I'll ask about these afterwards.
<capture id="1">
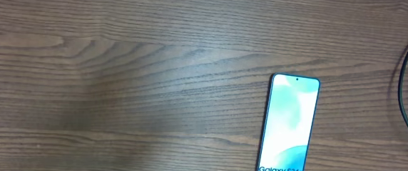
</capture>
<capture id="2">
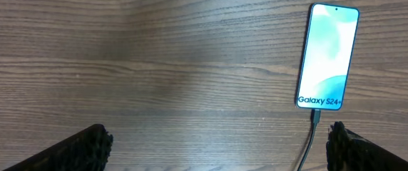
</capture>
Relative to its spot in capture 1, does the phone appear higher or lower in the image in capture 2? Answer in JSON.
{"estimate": "higher"}
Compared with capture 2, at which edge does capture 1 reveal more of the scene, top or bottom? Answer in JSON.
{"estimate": "top"}
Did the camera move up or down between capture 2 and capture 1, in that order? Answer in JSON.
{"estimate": "up"}
